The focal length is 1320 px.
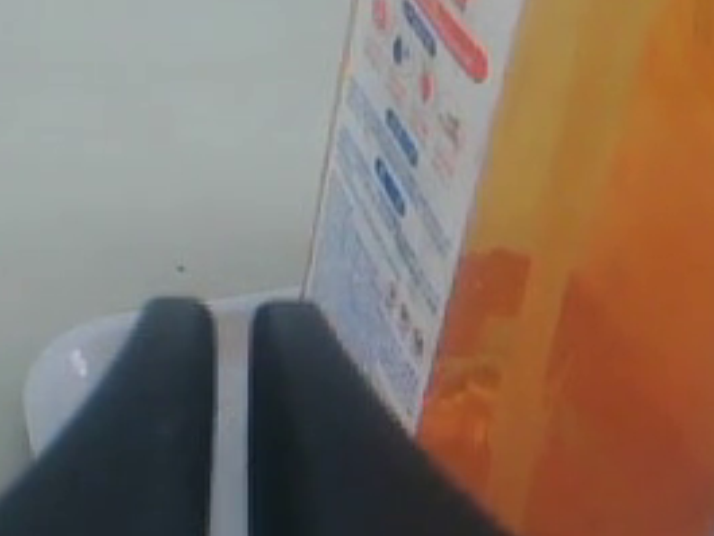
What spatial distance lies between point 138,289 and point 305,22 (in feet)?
0.635

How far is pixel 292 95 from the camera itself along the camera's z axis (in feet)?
1.708

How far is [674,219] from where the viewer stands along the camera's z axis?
0.816 feet

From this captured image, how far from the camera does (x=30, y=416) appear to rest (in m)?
0.369

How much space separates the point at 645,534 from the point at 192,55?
0.301m

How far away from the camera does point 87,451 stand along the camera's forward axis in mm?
88

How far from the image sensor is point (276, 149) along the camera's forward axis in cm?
49.1

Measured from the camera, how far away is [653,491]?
29.3 cm

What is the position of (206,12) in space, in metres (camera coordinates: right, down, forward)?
(-0.065, -0.111, 0.567)

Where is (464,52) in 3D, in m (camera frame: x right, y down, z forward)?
(0.019, -0.038, 0.232)

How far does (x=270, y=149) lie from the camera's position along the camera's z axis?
490 mm

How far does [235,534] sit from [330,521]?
0.126 ft

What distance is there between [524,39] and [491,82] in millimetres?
12

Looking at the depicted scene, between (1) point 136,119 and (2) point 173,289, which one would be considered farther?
(1) point 136,119

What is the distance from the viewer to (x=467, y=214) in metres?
0.242

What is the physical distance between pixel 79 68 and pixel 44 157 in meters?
0.063

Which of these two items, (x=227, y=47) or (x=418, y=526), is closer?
(x=418, y=526)

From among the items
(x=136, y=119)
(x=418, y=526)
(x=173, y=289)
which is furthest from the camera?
(x=136, y=119)

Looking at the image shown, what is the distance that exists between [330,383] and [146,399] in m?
0.014

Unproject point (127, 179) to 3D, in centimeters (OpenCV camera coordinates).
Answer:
(-8.1, -3.1, 46.4)

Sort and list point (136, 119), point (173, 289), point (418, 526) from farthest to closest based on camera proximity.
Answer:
point (136, 119), point (173, 289), point (418, 526)

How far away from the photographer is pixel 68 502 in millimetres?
81
